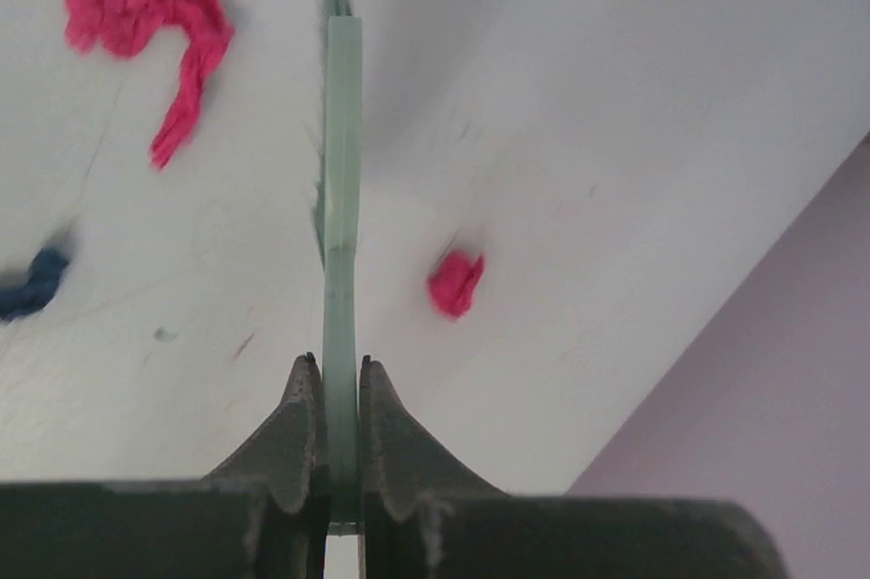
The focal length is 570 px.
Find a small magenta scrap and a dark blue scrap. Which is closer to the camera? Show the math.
Small magenta scrap: pixel (456, 282), depth ≈ 35.2 cm
Dark blue scrap: pixel (1, 305), depth ≈ 28.9 cm
Depths: 28.9 < 35.2
Closer: dark blue scrap
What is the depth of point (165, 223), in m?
0.302
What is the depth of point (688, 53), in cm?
36.1
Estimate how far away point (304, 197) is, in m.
0.320
